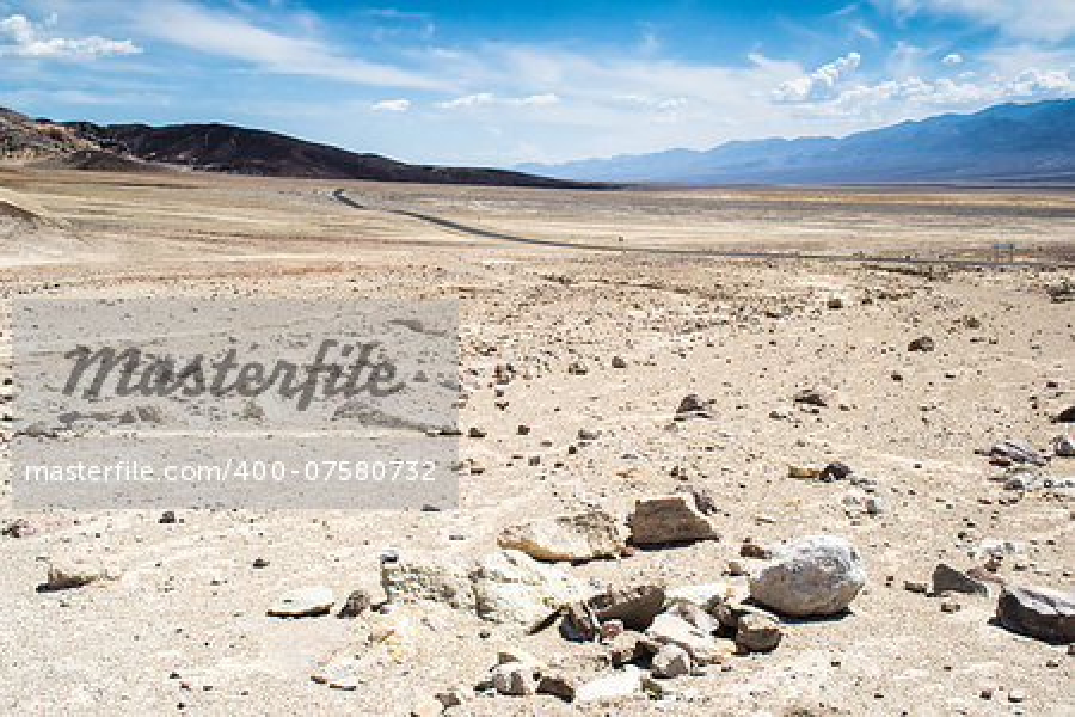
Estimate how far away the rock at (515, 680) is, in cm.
348.6
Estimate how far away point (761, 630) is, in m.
3.81
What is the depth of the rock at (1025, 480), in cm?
616.8
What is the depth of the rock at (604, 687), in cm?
346.7
